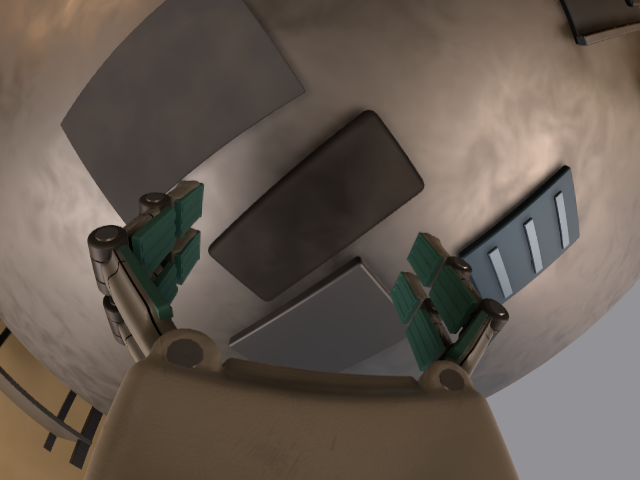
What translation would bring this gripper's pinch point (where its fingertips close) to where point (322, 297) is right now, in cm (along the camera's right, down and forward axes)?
(1.0, 4.4, 6.9)

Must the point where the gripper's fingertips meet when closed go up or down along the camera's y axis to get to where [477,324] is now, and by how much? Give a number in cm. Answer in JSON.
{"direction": "down", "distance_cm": 2.7}

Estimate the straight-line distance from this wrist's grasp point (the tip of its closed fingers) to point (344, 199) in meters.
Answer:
0.048

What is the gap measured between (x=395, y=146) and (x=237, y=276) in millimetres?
151

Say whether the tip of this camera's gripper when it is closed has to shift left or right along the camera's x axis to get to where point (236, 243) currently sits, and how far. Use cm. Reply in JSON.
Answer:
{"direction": "left", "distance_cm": 5.3}

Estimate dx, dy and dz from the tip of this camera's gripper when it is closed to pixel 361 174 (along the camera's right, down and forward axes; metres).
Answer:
(0.034, -0.045, 0.021)

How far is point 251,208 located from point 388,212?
0.095 meters

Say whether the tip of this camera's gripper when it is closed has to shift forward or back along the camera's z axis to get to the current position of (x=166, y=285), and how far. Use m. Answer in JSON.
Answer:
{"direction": "back", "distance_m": 0.046}

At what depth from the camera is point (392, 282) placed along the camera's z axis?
9.05 inches

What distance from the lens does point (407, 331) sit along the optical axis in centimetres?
13.6

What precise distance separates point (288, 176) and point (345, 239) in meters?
0.060

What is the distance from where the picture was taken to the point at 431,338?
0.374ft

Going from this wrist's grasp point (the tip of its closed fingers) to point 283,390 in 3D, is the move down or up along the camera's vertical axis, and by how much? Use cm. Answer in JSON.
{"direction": "down", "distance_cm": 2.5}

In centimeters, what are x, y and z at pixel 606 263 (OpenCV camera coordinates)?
(44.4, 3.6, 24.6)

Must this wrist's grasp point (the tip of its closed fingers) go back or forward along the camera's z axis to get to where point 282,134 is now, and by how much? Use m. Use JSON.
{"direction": "forward", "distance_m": 0.019}

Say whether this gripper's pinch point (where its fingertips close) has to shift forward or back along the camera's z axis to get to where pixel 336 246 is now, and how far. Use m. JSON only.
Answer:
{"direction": "forward", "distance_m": 0.046}

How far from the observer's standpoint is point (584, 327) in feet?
1.052

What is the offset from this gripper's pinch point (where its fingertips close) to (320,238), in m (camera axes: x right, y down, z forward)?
(0.008, -0.004, 0.043)

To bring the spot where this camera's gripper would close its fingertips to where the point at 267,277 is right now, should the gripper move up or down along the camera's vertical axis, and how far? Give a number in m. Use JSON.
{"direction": "down", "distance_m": 0.026}

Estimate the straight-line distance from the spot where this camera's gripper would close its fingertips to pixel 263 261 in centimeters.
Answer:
6.2
